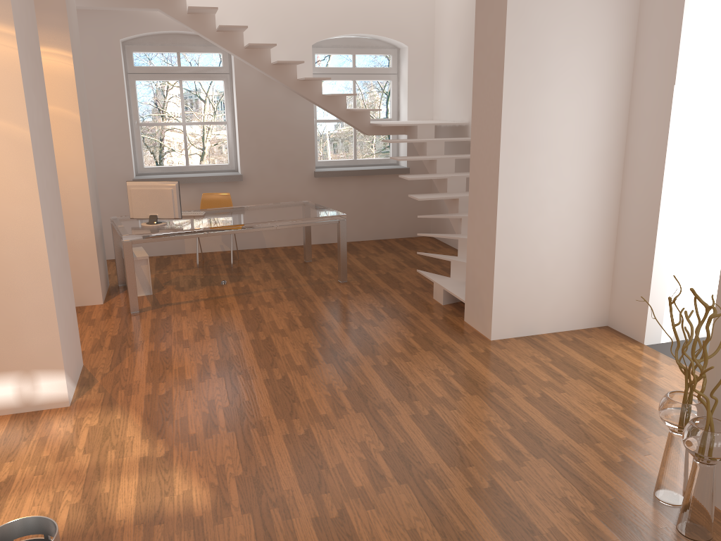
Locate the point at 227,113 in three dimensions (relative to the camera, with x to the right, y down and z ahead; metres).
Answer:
(-1.74, -2.05, 8.16)

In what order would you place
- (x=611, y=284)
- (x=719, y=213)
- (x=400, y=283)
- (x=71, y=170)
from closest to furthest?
(x=719, y=213) → (x=611, y=284) → (x=71, y=170) → (x=400, y=283)

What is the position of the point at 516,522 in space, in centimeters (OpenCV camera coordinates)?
(73, 117, 291)

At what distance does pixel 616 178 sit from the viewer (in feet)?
16.6

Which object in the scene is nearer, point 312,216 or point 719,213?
point 719,213

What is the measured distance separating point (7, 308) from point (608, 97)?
450 cm

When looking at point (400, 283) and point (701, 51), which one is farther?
point (400, 283)

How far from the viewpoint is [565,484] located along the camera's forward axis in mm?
3190

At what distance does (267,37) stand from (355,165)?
209 cm

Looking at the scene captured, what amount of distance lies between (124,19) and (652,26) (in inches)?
224

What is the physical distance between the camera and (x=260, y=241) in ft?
27.5

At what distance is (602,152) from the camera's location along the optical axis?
4965mm

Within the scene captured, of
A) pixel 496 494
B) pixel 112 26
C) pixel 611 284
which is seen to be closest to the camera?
pixel 496 494

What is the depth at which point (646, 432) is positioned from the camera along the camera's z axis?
368 cm

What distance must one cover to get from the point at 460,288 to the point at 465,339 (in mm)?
854

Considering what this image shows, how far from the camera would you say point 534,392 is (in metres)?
4.20

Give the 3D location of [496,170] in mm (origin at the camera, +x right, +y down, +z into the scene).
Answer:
(1044, -769, 4784)

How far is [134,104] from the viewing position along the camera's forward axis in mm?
7824

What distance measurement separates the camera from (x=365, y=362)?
15.4ft

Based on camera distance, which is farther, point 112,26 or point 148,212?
point 112,26

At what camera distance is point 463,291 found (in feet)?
19.1

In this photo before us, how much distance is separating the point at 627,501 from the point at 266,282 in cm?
452

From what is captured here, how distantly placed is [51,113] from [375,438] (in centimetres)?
420
